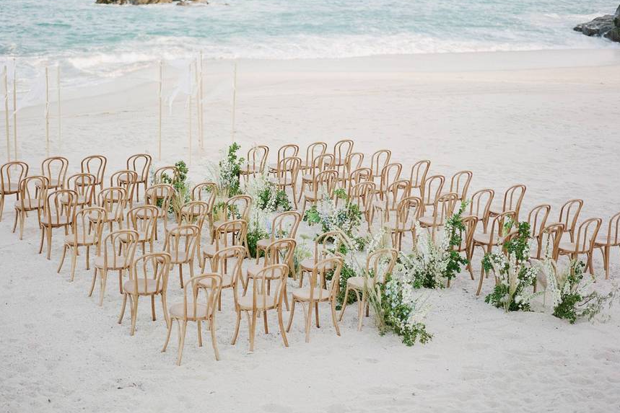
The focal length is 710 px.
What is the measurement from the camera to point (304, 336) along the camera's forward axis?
768 centimetres

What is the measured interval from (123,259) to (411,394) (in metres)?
3.78

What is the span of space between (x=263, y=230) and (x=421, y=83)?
1367 cm

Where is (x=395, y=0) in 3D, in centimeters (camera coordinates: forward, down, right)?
(4635, -1346, 560)

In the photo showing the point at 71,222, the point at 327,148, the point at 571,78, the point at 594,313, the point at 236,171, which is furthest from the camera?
the point at 571,78

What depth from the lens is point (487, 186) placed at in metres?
13.3

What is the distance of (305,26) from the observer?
119ft

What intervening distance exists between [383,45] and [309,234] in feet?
80.1

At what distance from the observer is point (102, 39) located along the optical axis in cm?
3086

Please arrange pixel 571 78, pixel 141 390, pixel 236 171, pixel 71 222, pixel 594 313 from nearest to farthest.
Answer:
pixel 141 390, pixel 594 313, pixel 71 222, pixel 236 171, pixel 571 78

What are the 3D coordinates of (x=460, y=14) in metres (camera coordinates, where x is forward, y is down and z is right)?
(42.55, -11.48, 8.97)

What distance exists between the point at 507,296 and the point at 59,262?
18.8 ft

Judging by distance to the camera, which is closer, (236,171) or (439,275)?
(439,275)

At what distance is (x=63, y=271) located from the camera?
9082 mm

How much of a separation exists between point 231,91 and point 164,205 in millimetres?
10062

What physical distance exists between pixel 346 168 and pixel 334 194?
7.32ft

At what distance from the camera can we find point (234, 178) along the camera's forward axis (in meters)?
11.8

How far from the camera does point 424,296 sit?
28.6 feet

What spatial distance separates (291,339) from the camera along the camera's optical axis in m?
7.60

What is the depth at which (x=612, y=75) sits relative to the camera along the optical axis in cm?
2435

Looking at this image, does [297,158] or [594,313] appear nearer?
[594,313]

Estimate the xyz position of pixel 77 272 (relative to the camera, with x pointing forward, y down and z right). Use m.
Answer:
(9.05, 0.85, -2.98)

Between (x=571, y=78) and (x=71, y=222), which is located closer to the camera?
(x=71, y=222)
